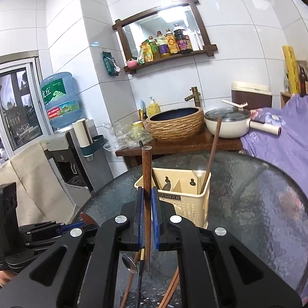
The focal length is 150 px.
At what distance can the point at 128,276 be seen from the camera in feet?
0.760

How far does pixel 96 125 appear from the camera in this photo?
3.324 ft

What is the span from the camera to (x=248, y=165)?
1.581 feet

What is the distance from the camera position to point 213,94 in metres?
1.004

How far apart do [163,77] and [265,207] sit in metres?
1.118

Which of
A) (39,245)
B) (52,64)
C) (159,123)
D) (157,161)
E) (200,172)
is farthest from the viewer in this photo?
(52,64)

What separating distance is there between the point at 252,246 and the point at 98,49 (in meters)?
1.292

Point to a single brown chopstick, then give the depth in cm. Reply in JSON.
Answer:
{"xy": [146, 180], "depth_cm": 11.9}

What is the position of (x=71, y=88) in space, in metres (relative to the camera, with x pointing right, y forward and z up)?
(-0.571, 0.825, 0.459)

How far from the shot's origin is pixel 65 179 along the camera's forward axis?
40.56 inches

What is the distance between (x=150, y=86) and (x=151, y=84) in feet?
0.066

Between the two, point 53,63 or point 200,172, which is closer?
point 200,172

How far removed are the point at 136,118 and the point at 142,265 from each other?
1.172 meters

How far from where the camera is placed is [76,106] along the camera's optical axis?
886 mm

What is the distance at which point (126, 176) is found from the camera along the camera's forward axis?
2.119 feet

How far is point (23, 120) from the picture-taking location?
0.789 meters

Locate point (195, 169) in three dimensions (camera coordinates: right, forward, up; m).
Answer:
(0.080, 0.274, -0.029)

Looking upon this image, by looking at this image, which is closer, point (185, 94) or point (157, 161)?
point (157, 161)

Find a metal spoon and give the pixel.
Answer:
(129, 263)
